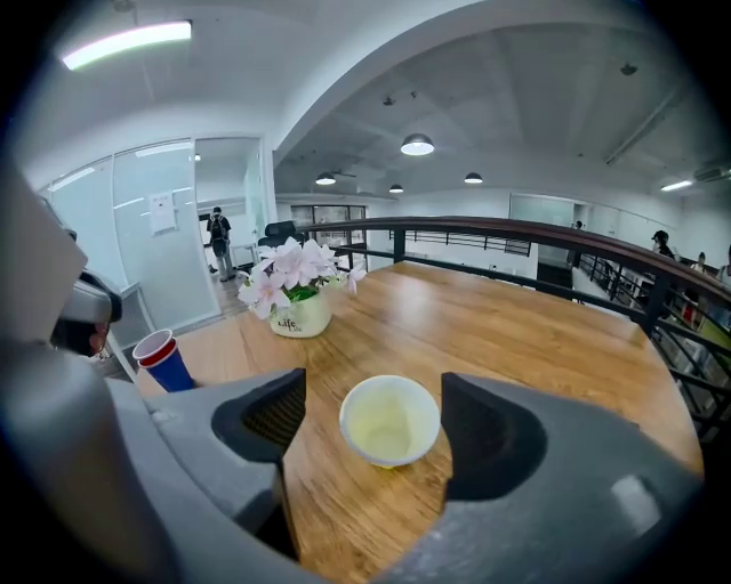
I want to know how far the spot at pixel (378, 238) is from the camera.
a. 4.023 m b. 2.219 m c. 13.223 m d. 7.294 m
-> d
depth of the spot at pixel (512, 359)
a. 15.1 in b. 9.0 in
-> b
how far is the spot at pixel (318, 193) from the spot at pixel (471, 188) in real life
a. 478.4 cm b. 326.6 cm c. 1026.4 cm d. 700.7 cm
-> a
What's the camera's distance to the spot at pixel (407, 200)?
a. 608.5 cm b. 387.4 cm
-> a
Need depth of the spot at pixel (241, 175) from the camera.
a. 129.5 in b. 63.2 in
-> a
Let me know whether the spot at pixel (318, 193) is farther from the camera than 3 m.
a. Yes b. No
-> a
